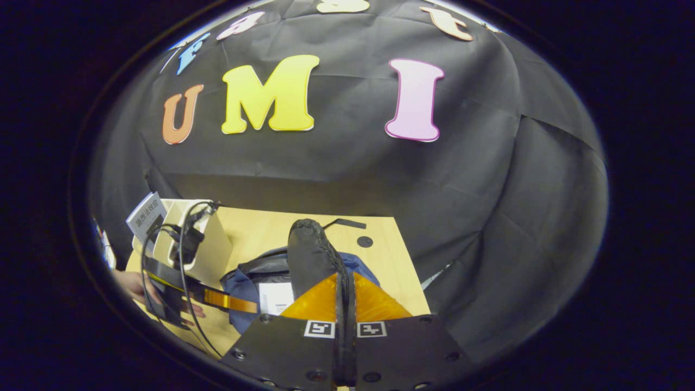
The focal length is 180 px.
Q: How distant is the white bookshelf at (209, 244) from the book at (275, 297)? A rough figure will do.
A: Around 24cm.
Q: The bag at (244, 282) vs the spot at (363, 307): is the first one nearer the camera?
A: No.
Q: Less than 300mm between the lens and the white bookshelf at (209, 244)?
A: No.
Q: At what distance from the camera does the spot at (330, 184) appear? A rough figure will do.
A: Somewhere near 60cm.
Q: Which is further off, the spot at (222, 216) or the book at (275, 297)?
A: The spot at (222, 216) is deeper.
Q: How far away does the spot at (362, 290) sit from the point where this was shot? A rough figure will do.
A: The depth is 11cm.
